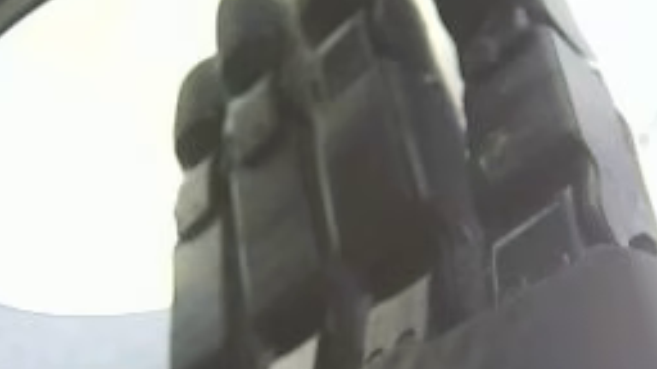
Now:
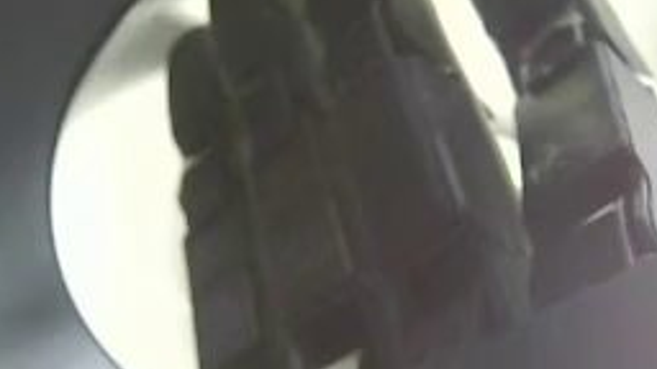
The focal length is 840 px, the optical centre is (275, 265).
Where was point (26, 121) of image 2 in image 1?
out of view
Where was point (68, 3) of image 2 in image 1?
out of view
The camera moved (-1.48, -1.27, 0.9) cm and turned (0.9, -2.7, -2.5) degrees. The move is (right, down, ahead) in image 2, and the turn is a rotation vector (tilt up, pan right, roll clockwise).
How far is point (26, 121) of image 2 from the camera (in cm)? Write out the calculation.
In image 1: out of view, so can't triangulate
Estimated depth: about 21.0 cm
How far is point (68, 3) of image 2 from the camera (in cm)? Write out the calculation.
In image 1: out of view, so can't triangulate
Estimated depth: about 17.9 cm
